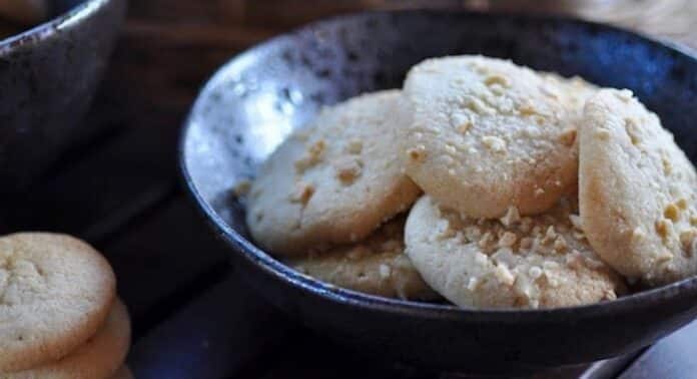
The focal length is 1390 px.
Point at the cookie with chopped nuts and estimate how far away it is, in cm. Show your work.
Location: (507, 258)
Opposite edges: (407, 242), (621, 280)
Size in the image = √((621 − 407)² + (280 − 242)²) = 217 px
Actual size ≈ 5.8 cm
Distance = focal length × actual size ÷ size in the image = 1390 × 5.8 ÷ 217 = 37.2 cm
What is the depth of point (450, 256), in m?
0.370
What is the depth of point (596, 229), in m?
0.367
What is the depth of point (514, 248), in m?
0.374
